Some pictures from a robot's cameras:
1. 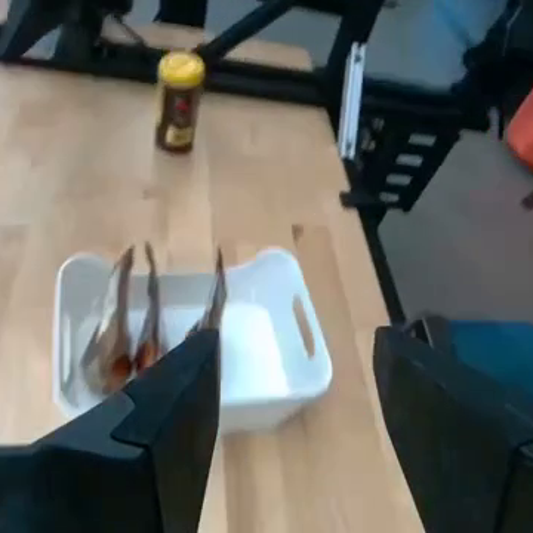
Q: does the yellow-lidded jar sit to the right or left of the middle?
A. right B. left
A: B.
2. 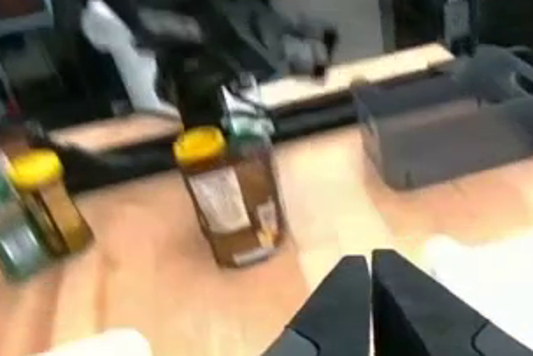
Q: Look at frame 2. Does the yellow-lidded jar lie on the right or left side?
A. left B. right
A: A.
